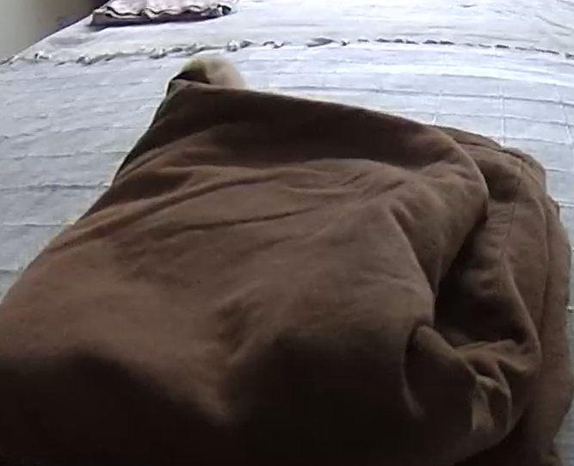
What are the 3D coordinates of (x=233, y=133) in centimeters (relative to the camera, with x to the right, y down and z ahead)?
(-3.7, -6.7, 42.7)

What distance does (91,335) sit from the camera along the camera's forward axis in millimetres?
229

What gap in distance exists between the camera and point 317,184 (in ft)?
1.141

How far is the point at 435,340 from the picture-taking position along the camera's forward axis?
17.3 centimetres

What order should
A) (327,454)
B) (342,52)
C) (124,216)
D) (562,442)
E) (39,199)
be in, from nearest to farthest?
(327,454)
(562,442)
(124,216)
(39,199)
(342,52)

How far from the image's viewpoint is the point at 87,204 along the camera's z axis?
56.3 cm

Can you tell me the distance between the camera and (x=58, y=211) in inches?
21.90

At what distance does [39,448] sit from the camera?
0.222 m

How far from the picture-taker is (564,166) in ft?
1.811

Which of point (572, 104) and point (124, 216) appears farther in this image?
point (572, 104)

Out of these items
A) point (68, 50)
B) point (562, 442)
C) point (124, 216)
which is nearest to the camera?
point (562, 442)

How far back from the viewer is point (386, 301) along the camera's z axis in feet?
0.629

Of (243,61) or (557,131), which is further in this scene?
(243,61)

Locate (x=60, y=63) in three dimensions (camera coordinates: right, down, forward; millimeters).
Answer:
(-425, -318, 1105)

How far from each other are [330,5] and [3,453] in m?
1.226

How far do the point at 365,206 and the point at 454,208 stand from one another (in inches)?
1.94

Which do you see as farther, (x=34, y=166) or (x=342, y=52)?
(x=342, y=52)

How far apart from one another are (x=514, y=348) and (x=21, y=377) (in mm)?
191

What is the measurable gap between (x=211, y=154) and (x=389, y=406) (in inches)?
10.85

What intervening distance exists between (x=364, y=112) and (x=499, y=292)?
0.176m

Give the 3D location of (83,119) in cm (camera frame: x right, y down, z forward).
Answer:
(-26.0, -14.8, 77.8)

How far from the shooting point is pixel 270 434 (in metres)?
0.182

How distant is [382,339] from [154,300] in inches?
4.60
